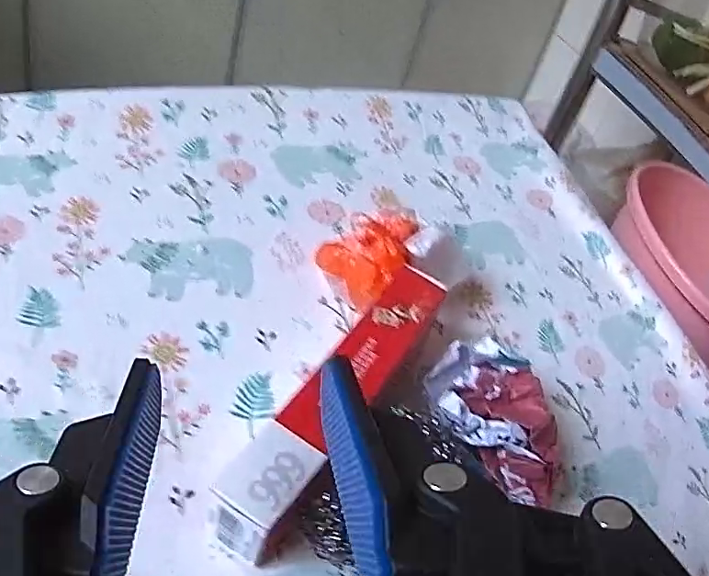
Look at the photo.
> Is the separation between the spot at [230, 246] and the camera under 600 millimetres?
Yes.
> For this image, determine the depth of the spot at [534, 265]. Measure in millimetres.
I'd say 349 millimetres.
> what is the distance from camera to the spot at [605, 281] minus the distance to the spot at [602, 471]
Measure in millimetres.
103 millimetres, approximately.
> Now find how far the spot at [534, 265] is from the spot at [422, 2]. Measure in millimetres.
Estimated: 901 millimetres.
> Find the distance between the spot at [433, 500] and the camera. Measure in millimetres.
Maybe 80 millimetres.
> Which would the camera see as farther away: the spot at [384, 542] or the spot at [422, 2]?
The spot at [422, 2] lies farther out.
